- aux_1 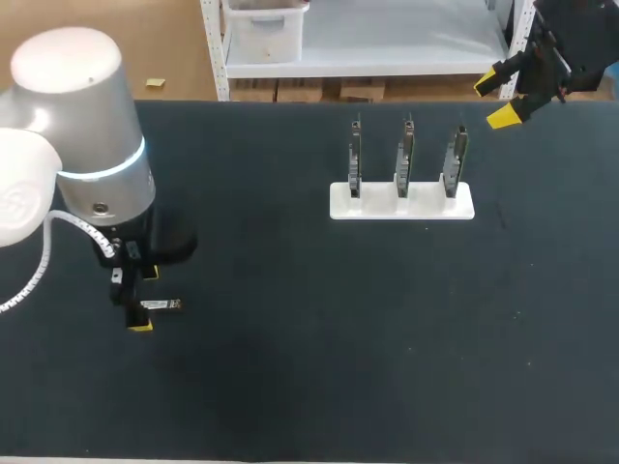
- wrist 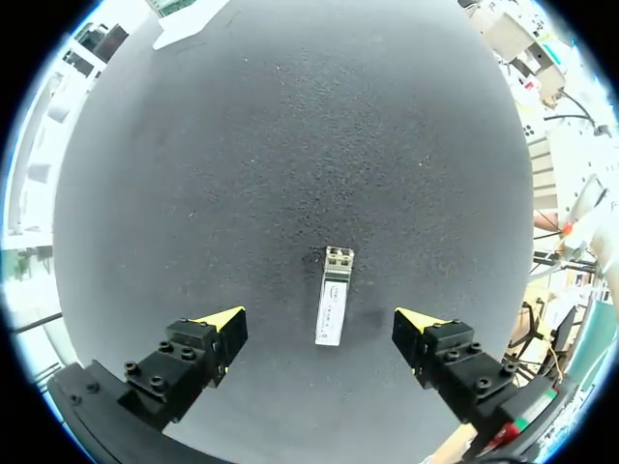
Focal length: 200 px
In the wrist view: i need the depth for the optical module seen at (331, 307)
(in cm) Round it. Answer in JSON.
{"value_cm": 10}
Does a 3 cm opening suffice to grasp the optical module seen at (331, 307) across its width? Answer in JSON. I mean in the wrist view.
{"value": true}
